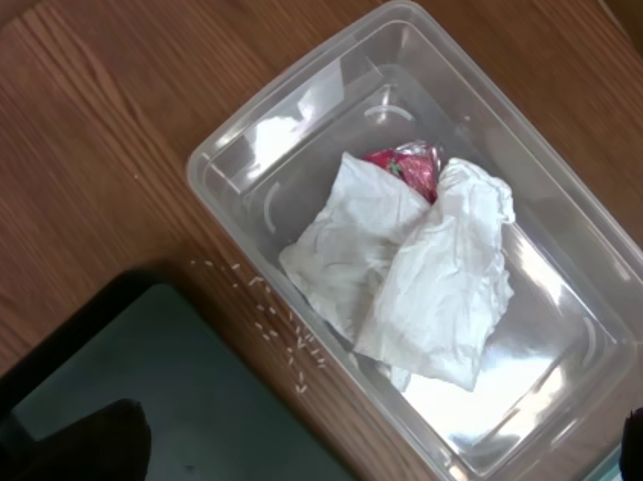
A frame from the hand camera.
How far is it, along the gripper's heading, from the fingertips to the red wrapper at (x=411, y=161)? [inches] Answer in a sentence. To be level with the red wrapper at (x=411, y=161), the gripper must still advance 12.2in.
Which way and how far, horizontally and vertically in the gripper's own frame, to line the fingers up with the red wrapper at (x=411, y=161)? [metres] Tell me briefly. It's 0.017m right and 0.034m down.
